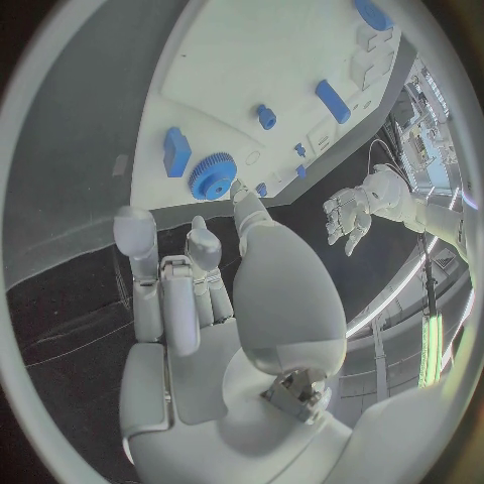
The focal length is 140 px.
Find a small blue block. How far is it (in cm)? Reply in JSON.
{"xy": [176, 151], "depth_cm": 7.5}
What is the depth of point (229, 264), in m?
0.850
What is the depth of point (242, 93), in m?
0.080
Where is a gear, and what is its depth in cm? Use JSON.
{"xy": [212, 174], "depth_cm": 13.6}
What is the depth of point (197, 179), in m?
0.132
